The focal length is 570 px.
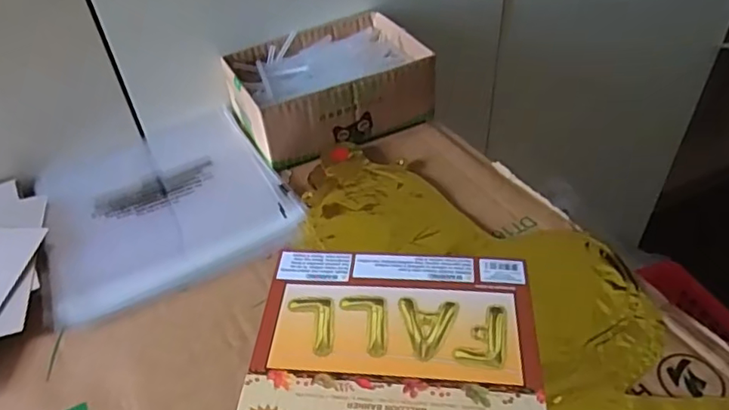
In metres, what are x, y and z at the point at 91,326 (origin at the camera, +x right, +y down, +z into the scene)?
(-0.210, 0.094, 0.424)

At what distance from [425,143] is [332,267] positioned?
0.614 ft

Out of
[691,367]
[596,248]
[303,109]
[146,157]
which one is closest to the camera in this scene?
[691,367]

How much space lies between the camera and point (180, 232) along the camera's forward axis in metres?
0.496

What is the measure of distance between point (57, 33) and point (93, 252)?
21.3 cm

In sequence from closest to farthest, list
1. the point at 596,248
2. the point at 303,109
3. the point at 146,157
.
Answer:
the point at 596,248 → the point at 303,109 → the point at 146,157

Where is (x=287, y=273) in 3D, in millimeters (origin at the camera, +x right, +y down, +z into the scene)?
(-61, 55, 448)

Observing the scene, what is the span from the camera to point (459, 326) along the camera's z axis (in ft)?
1.315

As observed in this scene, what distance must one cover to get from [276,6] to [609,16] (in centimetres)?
61.5

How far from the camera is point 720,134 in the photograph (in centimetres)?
135.7

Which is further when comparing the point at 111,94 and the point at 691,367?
the point at 111,94

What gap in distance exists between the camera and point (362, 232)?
1.583 ft

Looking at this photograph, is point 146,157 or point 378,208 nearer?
point 378,208

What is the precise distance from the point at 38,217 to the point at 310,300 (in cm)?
27.5

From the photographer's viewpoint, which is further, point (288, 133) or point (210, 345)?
point (288, 133)

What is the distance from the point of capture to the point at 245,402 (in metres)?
0.367

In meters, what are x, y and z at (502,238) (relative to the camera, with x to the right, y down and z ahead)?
(0.111, 0.027, 0.471)

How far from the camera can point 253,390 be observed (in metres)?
0.374

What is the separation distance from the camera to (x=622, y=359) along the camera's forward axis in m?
0.384

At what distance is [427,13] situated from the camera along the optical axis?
803 mm

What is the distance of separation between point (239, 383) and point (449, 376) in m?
0.140

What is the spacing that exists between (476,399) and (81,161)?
0.437m

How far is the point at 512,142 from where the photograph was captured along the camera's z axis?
1114mm
